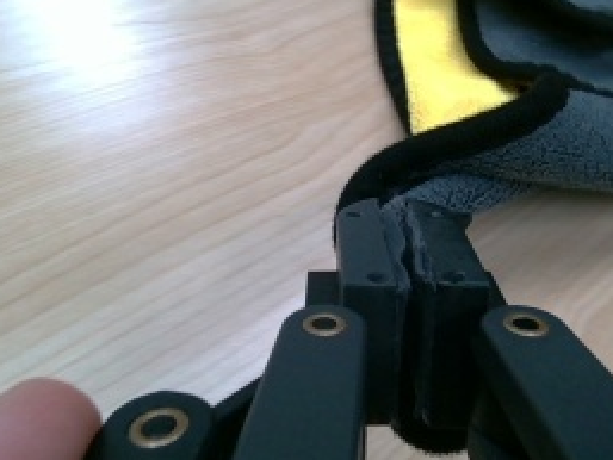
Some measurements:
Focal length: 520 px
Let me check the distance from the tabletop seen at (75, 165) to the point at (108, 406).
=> 3.5in.
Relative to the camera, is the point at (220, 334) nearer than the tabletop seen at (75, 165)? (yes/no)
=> Yes.
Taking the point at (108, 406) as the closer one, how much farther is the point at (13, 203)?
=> 1.4in.
